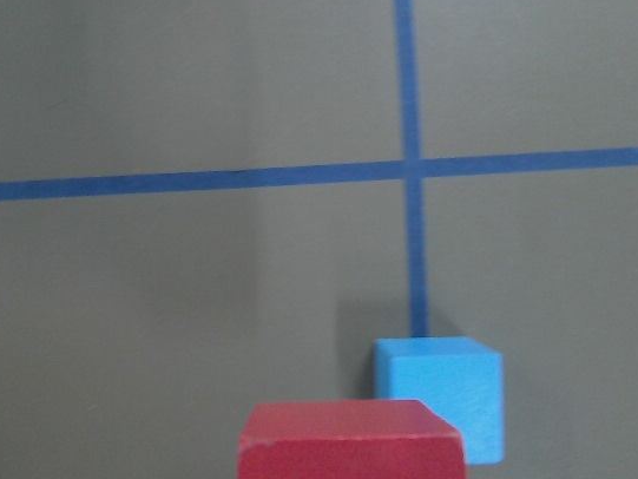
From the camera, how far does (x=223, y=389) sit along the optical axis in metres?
0.282

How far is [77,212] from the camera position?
281 mm

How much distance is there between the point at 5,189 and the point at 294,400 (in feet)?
0.608

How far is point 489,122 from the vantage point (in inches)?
11.51

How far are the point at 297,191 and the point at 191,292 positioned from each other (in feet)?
0.249

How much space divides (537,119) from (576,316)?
0.106 metres

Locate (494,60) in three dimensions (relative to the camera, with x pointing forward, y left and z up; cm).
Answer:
(29.3, -9.4, 9.5)

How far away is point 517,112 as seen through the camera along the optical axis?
0.293 m

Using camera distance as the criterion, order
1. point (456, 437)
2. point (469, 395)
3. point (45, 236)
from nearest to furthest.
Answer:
point (456, 437), point (469, 395), point (45, 236)

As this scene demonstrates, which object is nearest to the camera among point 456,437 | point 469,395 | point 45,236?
point 456,437

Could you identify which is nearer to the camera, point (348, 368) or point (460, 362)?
point (460, 362)

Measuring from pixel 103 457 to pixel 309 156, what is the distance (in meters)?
0.188

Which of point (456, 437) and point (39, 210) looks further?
point (39, 210)

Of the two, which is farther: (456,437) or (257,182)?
(257,182)

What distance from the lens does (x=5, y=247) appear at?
0.279 meters

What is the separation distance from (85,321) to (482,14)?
10.40 inches

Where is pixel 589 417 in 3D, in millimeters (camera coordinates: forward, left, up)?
(291, -142, -93)

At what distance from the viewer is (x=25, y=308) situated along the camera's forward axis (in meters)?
0.279

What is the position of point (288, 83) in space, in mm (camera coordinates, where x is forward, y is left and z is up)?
(288, 16, 82)

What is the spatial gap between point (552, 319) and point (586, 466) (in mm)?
79

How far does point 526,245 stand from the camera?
0.958 ft

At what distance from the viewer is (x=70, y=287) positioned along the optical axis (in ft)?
0.919

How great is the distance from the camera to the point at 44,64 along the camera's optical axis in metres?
0.282
